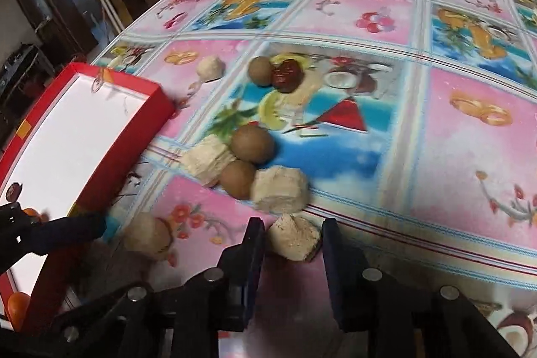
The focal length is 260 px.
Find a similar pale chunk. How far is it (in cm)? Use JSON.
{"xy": [205, 159], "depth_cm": 13.6}
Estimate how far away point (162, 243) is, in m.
0.13
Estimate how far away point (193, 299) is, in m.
0.06
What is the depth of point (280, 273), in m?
0.12
